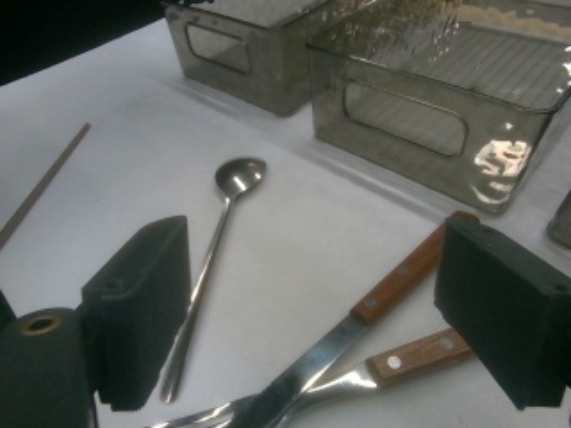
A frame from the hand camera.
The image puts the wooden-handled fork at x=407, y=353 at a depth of 176 mm.
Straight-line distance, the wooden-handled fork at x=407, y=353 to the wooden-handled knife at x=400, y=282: 39 mm.
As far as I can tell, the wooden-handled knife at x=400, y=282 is 203 mm from the camera.
